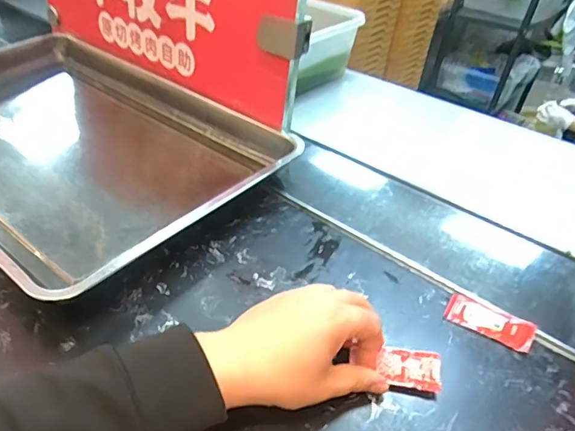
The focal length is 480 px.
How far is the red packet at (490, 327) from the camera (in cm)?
45.8
